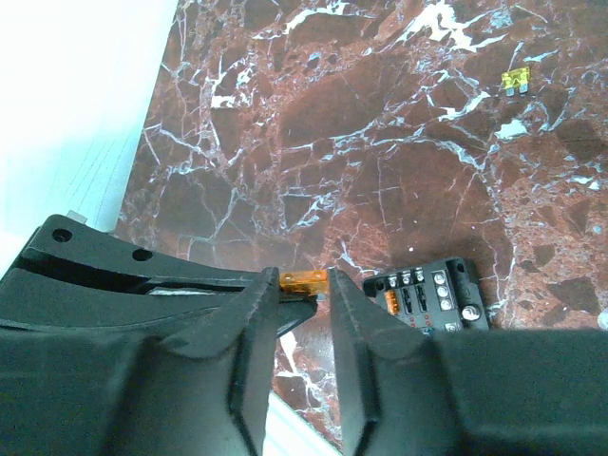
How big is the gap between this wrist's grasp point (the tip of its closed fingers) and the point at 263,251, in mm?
292

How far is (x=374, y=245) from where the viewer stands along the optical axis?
348 mm

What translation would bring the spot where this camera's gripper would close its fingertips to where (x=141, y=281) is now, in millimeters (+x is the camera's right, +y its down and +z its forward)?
(-65, 4, 10)

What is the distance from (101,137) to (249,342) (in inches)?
27.05

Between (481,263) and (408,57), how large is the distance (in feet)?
0.654

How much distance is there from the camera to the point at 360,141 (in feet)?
1.213

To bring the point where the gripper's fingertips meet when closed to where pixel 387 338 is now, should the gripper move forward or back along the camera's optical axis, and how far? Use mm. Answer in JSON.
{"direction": "back", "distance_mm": 71}

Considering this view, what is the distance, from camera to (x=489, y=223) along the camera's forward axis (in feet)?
0.947

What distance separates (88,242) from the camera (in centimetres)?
16.1

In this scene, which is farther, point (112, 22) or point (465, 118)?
point (112, 22)

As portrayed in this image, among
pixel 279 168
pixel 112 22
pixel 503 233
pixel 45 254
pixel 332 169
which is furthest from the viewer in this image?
pixel 112 22

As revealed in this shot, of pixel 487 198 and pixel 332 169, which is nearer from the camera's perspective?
pixel 487 198

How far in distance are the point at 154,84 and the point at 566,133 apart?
63.0cm

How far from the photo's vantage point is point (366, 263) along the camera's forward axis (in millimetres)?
352

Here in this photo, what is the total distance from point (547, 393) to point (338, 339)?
0.080 m

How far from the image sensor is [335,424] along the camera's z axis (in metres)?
0.354

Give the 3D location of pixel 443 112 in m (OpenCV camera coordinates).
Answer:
(0.118, -0.102, 0.320)

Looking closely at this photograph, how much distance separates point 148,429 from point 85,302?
128mm

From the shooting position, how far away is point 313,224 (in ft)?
1.297

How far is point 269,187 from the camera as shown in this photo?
17.39 inches

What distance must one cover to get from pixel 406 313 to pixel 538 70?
210 mm

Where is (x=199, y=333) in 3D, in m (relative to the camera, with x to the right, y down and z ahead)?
(-0.023, 0.023, 0.081)

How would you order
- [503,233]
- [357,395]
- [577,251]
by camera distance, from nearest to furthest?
1. [357,395]
2. [577,251]
3. [503,233]

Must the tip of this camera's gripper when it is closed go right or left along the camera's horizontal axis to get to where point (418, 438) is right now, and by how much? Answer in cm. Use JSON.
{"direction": "right", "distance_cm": 1.9}

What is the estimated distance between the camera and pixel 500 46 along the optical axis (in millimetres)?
297

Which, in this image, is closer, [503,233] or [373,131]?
[503,233]

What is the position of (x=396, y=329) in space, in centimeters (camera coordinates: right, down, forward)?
(2.1, 2.2, 8.5)
